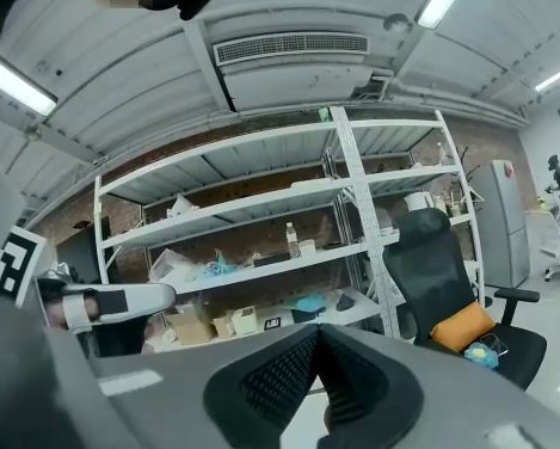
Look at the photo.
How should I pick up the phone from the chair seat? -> Gently, by its edges
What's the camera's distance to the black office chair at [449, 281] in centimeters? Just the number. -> 60.8
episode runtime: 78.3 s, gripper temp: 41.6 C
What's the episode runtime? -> The episode runtime is 78.3 s.
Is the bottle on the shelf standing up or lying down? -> Standing upright
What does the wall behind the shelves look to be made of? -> Brick
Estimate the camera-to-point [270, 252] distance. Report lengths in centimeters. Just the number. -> 164.2
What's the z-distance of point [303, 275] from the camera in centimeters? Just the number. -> 159.0
